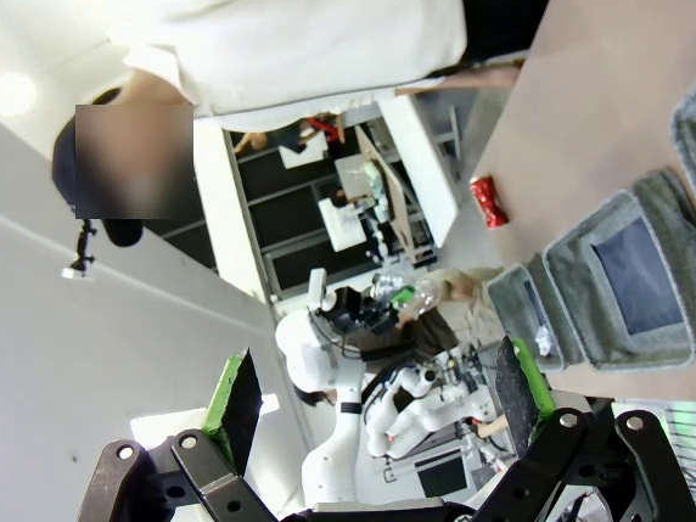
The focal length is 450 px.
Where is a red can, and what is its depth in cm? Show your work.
Location: (482, 186)
Opposite edges: (479, 177), (498, 226)
Span in pixels = sqrt((498 - 479)^2 + (226 - 177)^2) = 53 px
True span: about 12.0 cm
Depth = focal length * true span / span in pixels = 450 * 12.0 / 53 = 101.9 cm
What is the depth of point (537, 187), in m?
0.81
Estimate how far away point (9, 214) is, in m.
1.59
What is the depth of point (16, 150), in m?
1.72
